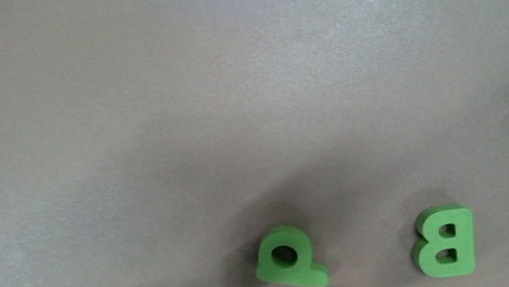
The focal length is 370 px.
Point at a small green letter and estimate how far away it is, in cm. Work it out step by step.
Position in the image: (443, 253)
Edge pixels: (443, 205), (443, 276)
Span in the image = 276 − 205 = 71 px
Actual span ≈ 3.2 cm
Depth = focal length × actual span ÷ span in the image = 370 × 3.2 ÷ 71 = 16.7 cm
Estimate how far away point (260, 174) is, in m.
0.164
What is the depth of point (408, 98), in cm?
15.9
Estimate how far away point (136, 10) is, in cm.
15.2
